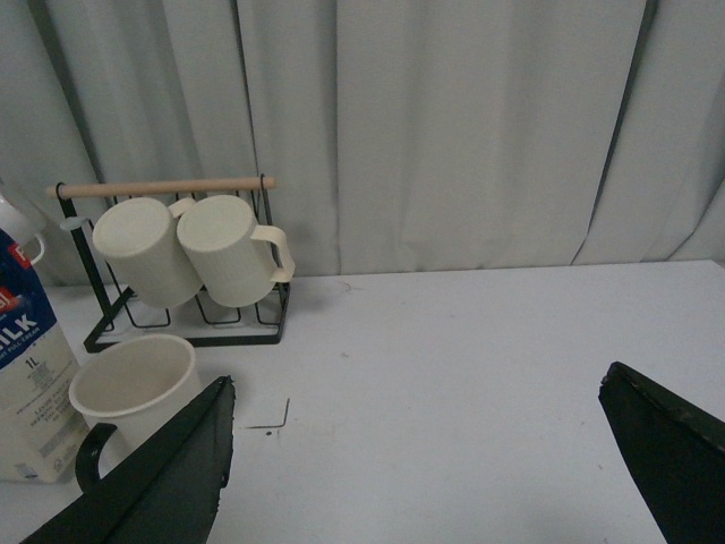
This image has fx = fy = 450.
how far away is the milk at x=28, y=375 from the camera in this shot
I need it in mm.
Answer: 322 mm.
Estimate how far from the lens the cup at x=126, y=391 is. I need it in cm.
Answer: 39.9 cm.
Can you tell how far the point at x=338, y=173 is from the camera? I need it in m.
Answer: 0.546 m.
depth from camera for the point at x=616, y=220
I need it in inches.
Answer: 23.7 in.
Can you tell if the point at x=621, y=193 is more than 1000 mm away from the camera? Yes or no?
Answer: No.
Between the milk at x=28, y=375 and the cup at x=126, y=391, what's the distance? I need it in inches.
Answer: 3.5 in.
